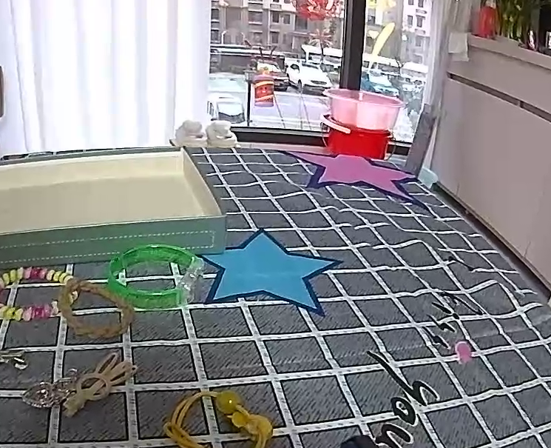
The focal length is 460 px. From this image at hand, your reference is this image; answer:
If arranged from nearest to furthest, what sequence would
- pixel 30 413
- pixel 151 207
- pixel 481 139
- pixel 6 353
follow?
pixel 30 413, pixel 6 353, pixel 151 207, pixel 481 139

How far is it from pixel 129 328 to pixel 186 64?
183.0 centimetres

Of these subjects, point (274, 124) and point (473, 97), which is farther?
point (274, 124)

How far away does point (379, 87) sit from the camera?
92.48 inches

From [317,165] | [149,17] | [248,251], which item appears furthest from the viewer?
[149,17]

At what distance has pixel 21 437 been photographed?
19.0 centimetres

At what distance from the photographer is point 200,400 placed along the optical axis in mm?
240

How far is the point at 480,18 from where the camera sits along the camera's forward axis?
1991 millimetres

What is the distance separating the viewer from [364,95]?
2180mm

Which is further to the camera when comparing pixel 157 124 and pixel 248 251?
pixel 157 124

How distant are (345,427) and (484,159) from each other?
1.993 m

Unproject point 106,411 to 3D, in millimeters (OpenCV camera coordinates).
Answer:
(-89, 101, 219)

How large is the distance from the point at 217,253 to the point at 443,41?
2.207m

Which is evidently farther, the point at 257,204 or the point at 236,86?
the point at 236,86

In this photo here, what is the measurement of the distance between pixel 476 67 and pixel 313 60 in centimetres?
82.3

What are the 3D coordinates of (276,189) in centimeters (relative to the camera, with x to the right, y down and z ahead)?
(0.2, -4.1, 54.7)

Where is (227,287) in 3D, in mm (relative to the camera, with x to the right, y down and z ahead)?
(-37, 49, 348)

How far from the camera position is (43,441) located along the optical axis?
0.192 meters

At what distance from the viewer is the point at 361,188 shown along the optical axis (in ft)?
1.975

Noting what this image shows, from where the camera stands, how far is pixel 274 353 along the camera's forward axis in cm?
28.5

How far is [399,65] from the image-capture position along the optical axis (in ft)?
7.625

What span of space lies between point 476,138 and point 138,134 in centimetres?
157.3

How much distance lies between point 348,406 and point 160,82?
1.900m
